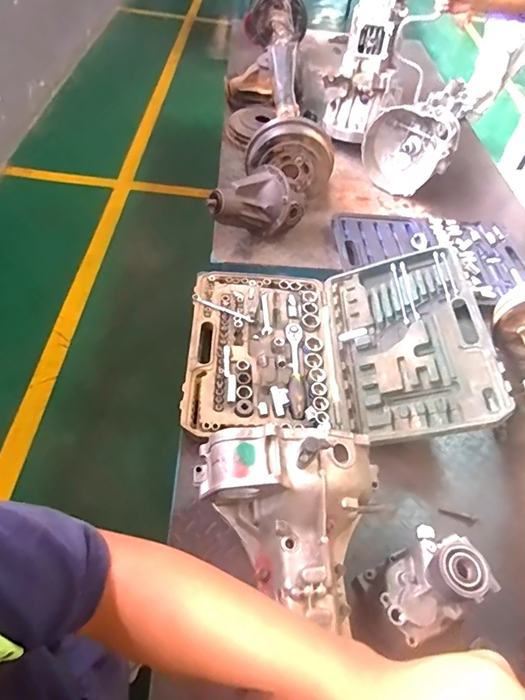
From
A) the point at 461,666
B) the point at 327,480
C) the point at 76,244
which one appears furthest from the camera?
the point at 76,244

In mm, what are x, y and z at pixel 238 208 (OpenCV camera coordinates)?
(-66, -381, 1213)

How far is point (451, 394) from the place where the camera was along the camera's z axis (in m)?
0.900

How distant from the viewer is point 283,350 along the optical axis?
1.023 metres

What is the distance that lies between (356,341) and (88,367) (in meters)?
1.388

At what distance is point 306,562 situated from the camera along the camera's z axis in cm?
62.6

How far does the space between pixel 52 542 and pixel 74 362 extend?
187.8 cm

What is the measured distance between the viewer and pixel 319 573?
2.010ft

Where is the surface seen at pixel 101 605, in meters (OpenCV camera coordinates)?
(-0.111, 0.177, 0.311)

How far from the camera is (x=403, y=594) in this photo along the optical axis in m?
0.709

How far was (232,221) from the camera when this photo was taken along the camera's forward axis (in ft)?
4.054

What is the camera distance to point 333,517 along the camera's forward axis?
64.7 centimetres

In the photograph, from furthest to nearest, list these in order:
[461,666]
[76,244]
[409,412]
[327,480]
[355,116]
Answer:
[76,244], [355,116], [409,412], [327,480], [461,666]

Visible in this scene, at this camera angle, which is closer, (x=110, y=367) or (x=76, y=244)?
(x=110, y=367)

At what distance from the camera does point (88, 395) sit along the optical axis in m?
1.882

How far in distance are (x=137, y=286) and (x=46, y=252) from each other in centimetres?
45.6

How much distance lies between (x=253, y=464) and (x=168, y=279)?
1766 mm

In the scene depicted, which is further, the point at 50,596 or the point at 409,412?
the point at 409,412

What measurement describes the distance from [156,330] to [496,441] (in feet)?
4.992

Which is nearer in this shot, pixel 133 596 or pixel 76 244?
pixel 133 596

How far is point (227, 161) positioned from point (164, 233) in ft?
2.674

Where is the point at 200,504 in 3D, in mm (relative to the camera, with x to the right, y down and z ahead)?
(-115, 284, 829)

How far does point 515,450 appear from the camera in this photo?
40.84 inches
